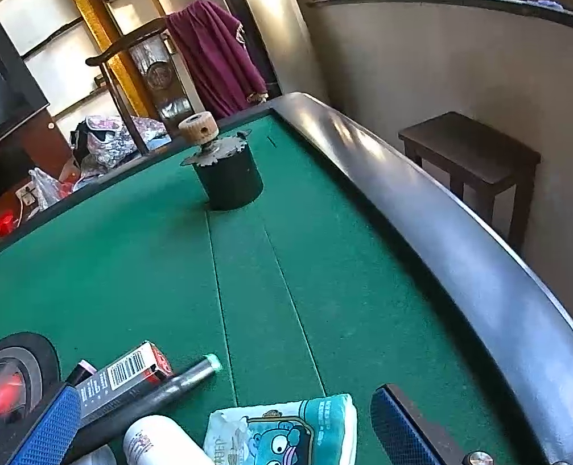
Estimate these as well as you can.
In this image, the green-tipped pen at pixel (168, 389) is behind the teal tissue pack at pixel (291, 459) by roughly 2.0 in.
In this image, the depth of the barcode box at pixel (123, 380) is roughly 6.6 in.
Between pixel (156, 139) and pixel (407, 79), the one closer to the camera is pixel (407, 79).
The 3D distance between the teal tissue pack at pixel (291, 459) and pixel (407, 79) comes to 54.8 in.
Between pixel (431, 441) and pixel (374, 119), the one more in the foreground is pixel (431, 441).
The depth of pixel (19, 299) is 13.5 in.
